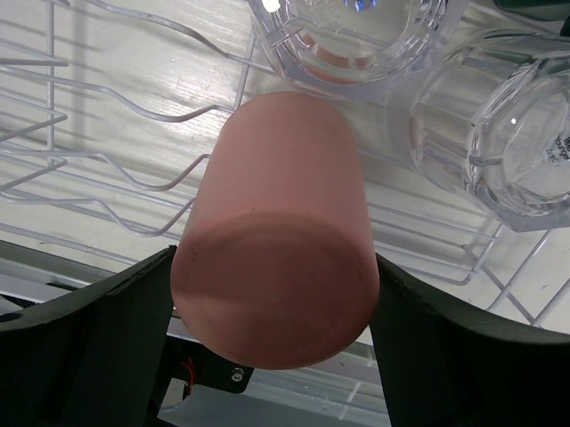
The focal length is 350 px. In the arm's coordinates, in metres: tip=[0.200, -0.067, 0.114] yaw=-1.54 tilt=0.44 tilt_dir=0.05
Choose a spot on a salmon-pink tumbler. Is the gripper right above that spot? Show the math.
Salmon-pink tumbler: pixel (280, 241)
Going straight down, the gripper lands at: (269, 257)
Error right in the picture ≈ 0.006 m
Error up in the picture ≈ 0.035 m
Picture right, in the arm's axes = (cos(yaw), sin(yaw)) = (cos(-1.54), sin(-1.54)) = (0.031, -1.000)
Picture up, in the arm's axes = (-sin(yaw), cos(yaw)) = (1.000, 0.031)
Move = error right × picture right + error up × picture up = 0.006 × (0.031, -1.000) + 0.035 × (1.000, 0.031) = (0.035, -0.005) m
New position = tip + move = (0.200, -0.067) + (0.035, -0.005) = (0.235, -0.072) m
Distance to move = √(0.035² + (-0.005)²) = 0.035 m
Lined up (within 0.02 m)? 0.035 ≥ 0.02, so no
